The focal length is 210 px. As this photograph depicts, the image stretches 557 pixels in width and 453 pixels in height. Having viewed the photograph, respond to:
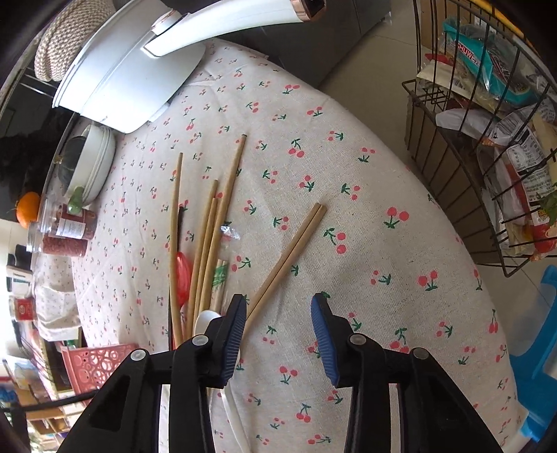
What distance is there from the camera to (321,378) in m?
0.122

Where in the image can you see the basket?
(94,362)

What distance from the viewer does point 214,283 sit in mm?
160

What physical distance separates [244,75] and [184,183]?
14.4 centimetres

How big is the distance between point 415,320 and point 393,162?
0.335 feet

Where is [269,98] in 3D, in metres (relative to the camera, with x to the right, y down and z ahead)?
(-0.010, -0.140, 0.170)

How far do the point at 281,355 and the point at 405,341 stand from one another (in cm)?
8.3

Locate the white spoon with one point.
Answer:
(205, 322)

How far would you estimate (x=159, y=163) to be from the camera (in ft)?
0.721

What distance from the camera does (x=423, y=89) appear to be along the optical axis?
0.597 feet

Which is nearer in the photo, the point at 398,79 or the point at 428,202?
the point at 428,202

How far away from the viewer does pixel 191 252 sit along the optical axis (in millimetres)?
180

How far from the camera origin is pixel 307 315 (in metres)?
0.133

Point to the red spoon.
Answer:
[183, 275]

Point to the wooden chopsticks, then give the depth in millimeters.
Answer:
[209,237], 170 millimeters

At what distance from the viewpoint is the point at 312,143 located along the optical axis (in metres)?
0.147

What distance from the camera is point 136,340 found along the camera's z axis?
20.4 centimetres

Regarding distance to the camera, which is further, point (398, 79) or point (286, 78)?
point (398, 79)

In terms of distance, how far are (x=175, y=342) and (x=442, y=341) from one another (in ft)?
0.666

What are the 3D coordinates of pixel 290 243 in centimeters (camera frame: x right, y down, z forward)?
(0.7, -0.1, 14.4)

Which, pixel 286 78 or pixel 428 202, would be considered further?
pixel 286 78
